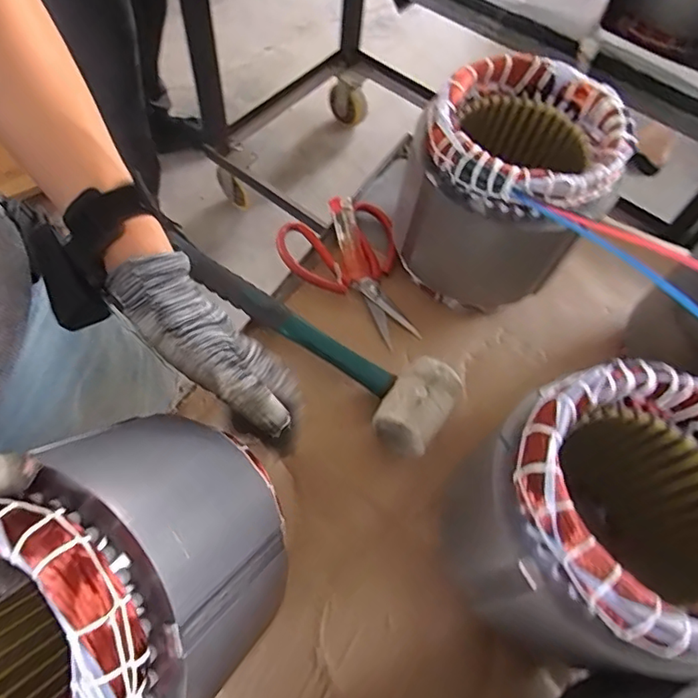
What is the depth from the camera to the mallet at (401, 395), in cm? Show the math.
Opposite edges: (171, 239), (462, 386)
Physical size across the view ≈ 28.0 cm
Size in the image = sqrt((462 - 171)^2 + (386 - 239)^2) = 326 px
Focal length ≈ 530 px
Distance from the camera = focal length * physical size / size in the image = 530 * 28.0 / 326 = 45.5 cm
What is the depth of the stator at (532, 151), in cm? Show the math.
Opposite edges: (584, 74), (419, 283)
Physical size across the view ≈ 22.6 cm
Size in the image = sqrt((584 - 419)^2 + (283 - 74)^2) = 266 px
Distance from the camera = focal length * physical size / size in the image = 530 * 22.6 / 266 = 45.0 cm
